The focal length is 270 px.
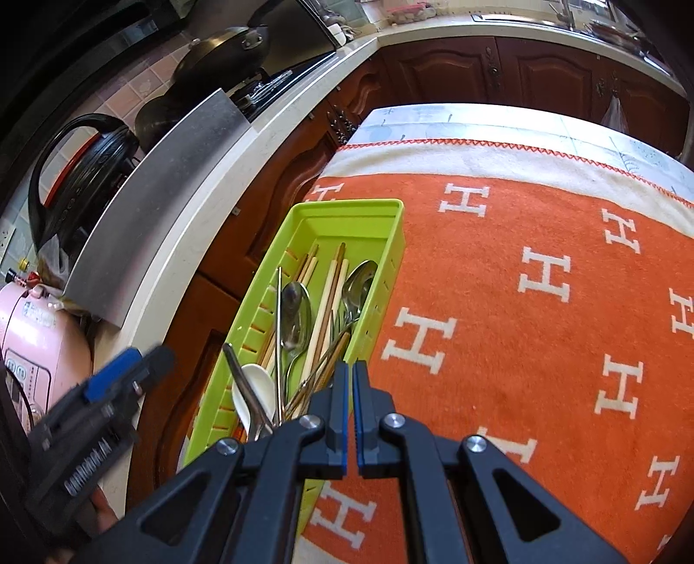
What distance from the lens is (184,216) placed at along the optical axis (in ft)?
0.86

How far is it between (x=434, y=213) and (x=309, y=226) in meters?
0.13

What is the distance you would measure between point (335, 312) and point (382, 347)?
0.05m

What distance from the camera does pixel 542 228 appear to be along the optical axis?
184mm

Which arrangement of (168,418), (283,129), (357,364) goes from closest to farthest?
(357,364), (168,418), (283,129)

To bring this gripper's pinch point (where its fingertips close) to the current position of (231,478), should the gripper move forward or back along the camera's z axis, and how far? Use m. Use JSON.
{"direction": "back", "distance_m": 0.074}

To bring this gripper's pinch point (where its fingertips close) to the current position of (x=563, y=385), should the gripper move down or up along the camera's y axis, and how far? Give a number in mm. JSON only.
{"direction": "down", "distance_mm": 23}

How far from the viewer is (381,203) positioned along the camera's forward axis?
209 mm

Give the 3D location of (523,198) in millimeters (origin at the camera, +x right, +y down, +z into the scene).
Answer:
(171, -98, 204)

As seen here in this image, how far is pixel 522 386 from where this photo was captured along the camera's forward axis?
0.480 feet

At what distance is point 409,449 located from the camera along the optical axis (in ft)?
0.21

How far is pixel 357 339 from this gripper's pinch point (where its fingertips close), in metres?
0.04

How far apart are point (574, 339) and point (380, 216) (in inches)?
7.46

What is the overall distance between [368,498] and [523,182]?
1.039 feet

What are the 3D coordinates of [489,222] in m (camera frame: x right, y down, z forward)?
(0.129, -0.070, 0.210)

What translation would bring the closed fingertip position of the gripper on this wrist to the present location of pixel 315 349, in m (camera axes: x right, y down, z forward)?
(-0.027, 0.004, 0.083)

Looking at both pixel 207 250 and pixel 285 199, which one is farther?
pixel 285 199

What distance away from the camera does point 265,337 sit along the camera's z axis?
0.789 ft

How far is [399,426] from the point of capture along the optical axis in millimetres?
75

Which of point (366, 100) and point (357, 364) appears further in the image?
point (366, 100)

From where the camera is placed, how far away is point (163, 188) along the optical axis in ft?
0.81

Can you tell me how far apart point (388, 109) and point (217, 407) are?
513mm

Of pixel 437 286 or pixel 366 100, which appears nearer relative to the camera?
pixel 437 286

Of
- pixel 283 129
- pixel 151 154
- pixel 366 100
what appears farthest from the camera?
pixel 366 100

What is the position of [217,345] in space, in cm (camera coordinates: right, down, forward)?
(-17.4, 6.2, 32.3)

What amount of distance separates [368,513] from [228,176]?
14.28 inches

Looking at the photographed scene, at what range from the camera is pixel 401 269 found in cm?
22.7
